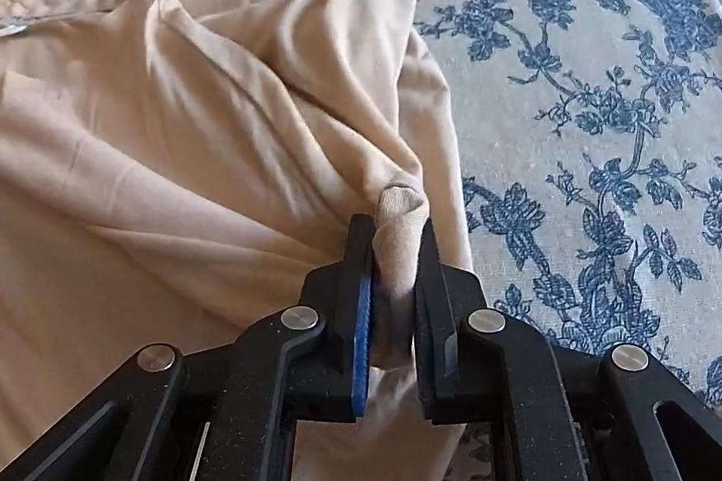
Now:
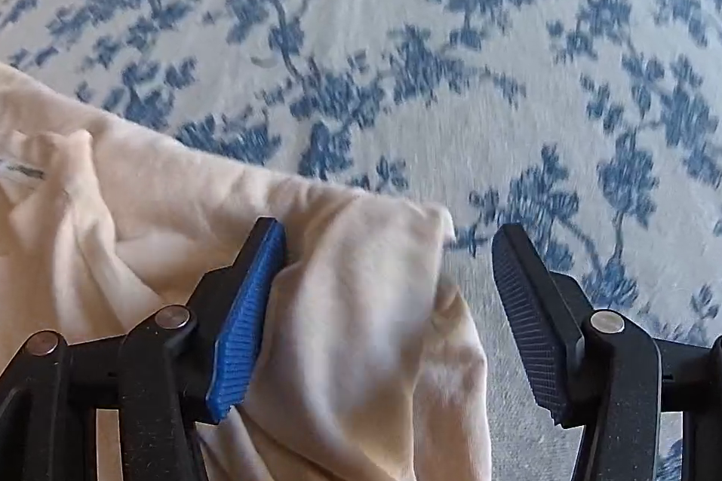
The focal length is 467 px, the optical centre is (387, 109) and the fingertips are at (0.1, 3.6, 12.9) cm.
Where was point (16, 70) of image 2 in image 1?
out of view
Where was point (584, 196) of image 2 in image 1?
[517, 11]
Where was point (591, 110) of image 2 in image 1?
out of view
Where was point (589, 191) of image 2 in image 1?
[521, 9]
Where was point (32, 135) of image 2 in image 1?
out of view
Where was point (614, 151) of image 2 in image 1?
out of view
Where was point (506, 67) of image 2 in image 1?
out of view
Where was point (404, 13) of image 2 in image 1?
out of view
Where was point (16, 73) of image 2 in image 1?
out of view
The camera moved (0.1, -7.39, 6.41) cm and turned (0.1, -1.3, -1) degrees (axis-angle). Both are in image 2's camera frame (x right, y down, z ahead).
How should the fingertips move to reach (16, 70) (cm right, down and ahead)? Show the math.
Same point in image 1: out of view, so can't triangulate
Depth by eye ≈ 18.8 cm
Right of the camera ≈ -19.7 cm
Down from the camera ≈ -2.1 cm
From the fingertips = (right, down, depth) − fingertips = (-19.7, -2.1, 18.8) − (0.1, 3.6, 12.9) = (-19.8, -5.7, 5.9) cm
Is that point where the fingertips would close? no
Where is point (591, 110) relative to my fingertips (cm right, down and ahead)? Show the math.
Same point in image 1: out of view, so can't triangulate
Depth by eye ≈ 16.8 cm
Right of the camera ≈ 7.9 cm
Down from the camera ≈ 0.0 cm
From the fingertips = (right, down, depth) − fingertips = (7.9, 0.0, 16.8) − (0.1, 3.6, 12.9) = (7.8, -3.6, 3.9) cm
Is that point where the fingertips would close? no
